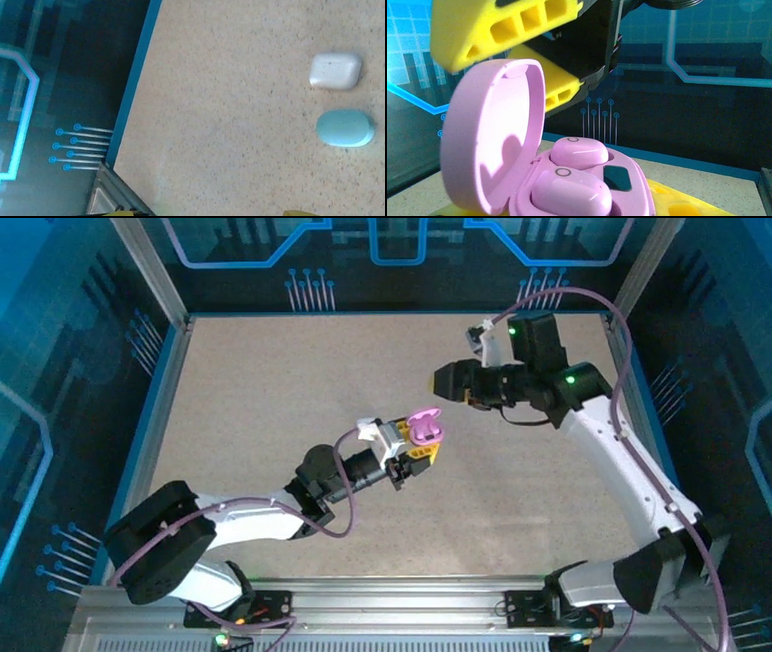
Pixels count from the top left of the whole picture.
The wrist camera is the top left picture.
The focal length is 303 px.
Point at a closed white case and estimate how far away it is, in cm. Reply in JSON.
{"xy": [335, 71], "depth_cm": 35.3}
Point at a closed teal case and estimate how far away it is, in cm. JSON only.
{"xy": [345, 128], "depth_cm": 32.9}
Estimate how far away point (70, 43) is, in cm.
69.9
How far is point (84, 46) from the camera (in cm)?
72.0
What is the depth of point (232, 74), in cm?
50.7
